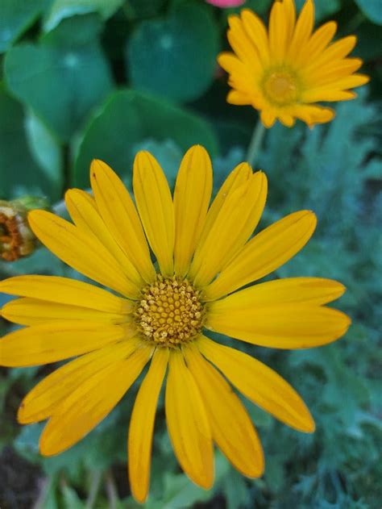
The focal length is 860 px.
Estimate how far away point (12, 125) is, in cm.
30.5
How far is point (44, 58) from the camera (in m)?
0.280
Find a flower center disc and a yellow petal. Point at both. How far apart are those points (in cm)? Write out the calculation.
Flower center disc: pixel (169, 311), depth ≈ 21.1 cm
Yellow petal: pixel (145, 426), depth ≈ 18.5 cm
Gap in the image plane ≈ 2.3 cm
Depth gap = 21.1 - 18.5 = 2.6 cm
Distance = √(gap in the image plane² + depth gap²) = √(2.3² + 2.6²) = 3.5 cm
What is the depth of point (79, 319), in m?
0.197
